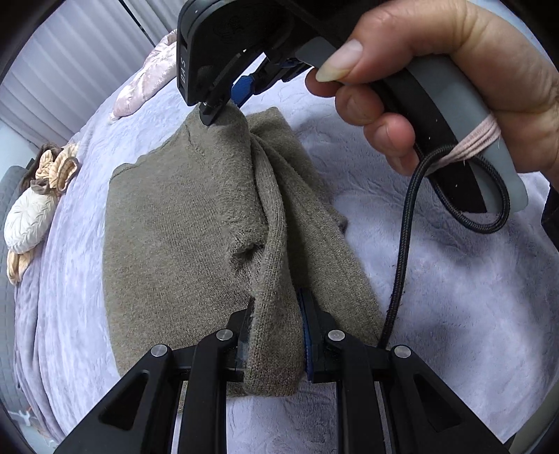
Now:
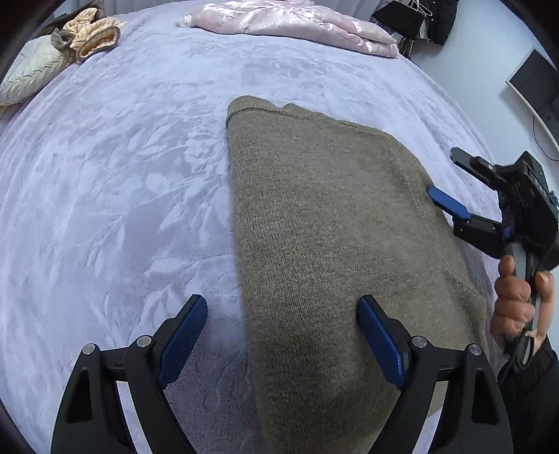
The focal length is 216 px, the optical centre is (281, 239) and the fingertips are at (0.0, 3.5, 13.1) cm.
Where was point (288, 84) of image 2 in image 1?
[158, 130]
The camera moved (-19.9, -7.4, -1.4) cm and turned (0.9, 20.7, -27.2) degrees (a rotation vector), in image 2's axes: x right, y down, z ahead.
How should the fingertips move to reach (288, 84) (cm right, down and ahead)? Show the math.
Match in image 1: (158, 130)
Lens distortion: too large to triangulate
Estimated depth ≈ 23.0 cm
Right of the camera ≈ 0.9 cm
Down from the camera ≈ -20.2 cm
Offset = (right, down, depth) - fingertips = (0.9, -20.2, 23.0) - (0.0, 3.5, 13.1) = (0.9, -23.7, 9.9) cm
Would closing now pinch that exact spot? no
